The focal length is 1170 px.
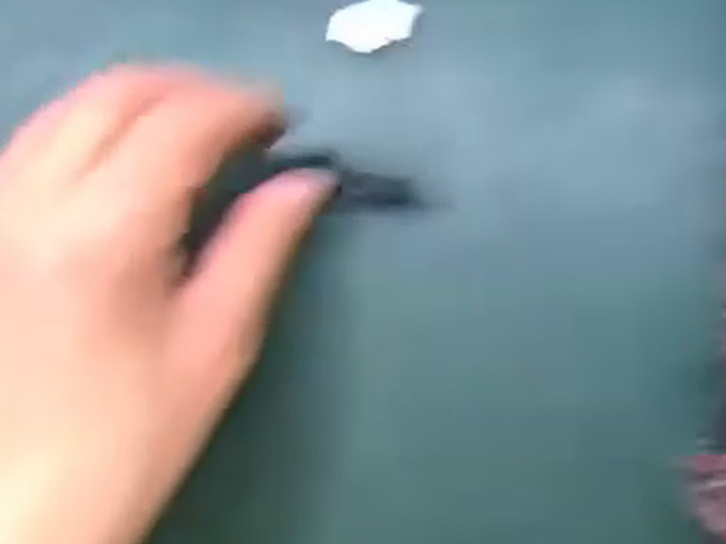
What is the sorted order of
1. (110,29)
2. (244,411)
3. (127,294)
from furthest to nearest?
(110,29) > (244,411) > (127,294)

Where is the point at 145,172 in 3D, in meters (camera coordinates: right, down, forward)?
(-0.050, -0.023, 0.275)

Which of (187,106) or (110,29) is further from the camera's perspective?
(110,29)

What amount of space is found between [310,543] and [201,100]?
0.451 feet

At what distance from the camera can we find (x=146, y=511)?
0.279 m

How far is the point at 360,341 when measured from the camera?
35.6 centimetres

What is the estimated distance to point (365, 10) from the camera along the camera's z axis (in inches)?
13.68

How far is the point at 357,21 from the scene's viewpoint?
1.143 ft

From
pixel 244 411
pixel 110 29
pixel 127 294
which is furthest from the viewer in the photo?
pixel 110 29

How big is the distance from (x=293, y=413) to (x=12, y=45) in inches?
5.78

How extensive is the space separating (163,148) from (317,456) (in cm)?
11.5

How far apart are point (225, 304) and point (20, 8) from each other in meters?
0.144

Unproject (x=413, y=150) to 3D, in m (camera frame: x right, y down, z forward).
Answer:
(0.016, -0.037, 0.357)

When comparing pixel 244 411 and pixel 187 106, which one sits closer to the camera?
pixel 187 106

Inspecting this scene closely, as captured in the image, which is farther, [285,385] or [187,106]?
[285,385]

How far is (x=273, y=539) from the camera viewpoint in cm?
34.1

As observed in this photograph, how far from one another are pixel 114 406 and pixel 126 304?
0.077 feet

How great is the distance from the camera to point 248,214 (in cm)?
30.5

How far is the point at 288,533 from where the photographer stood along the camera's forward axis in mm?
344

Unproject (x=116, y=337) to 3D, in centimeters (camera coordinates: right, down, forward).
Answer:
(-5.6, 1.5, 26.9)

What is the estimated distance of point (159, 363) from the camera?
0.906ft

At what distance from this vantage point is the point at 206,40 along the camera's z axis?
369 mm

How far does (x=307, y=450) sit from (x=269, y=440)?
1.3 cm
